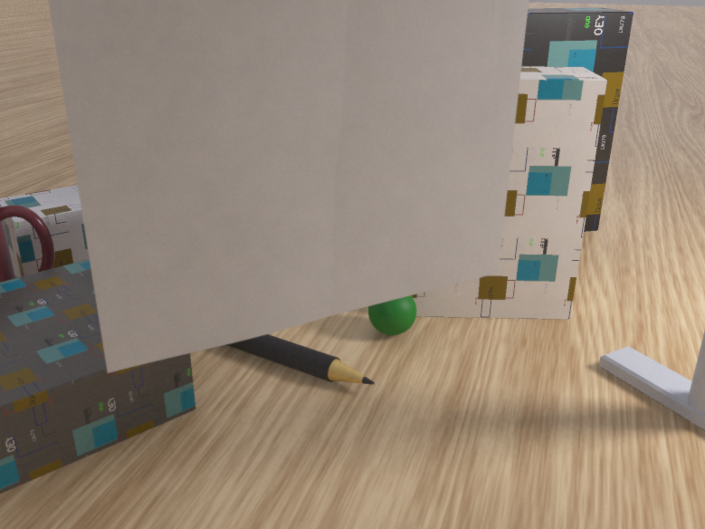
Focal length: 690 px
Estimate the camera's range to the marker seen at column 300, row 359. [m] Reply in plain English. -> 0.508 metres from the camera.
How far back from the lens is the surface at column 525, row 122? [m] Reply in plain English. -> Somewhere near 0.528 metres.
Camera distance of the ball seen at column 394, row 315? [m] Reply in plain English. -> Somewhere near 0.547 metres.
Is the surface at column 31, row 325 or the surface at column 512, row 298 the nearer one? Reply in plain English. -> The surface at column 31, row 325, I think.
